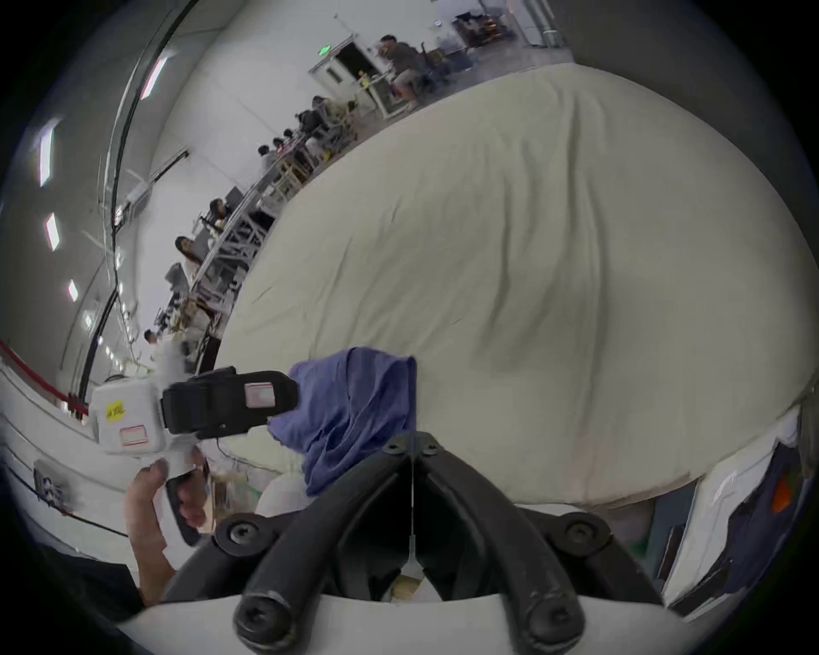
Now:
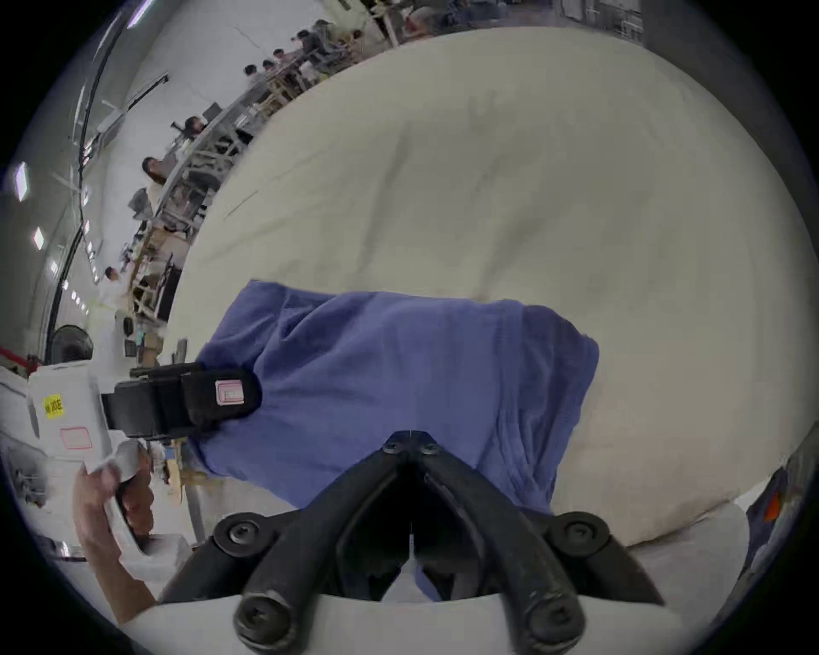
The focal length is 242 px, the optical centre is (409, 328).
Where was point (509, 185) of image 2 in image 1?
[374, 286]
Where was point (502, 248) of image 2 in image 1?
[363, 326]
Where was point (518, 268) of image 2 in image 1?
[367, 335]
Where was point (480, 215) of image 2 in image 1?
[358, 308]
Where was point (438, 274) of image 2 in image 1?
[339, 343]
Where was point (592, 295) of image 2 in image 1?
[398, 342]
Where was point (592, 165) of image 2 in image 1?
[422, 254]
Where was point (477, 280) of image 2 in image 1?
[352, 344]
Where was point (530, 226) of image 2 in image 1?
[377, 310]
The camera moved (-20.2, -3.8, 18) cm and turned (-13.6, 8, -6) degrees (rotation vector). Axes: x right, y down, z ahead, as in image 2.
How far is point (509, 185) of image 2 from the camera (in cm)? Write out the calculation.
In image 1: (374, 286)
Lens distortion: too large to triangulate
Depth: about 19.6 cm
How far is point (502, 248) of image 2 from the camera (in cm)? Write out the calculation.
In image 1: (363, 326)
Lens distortion: too large to triangulate
Depth: about 18.7 cm
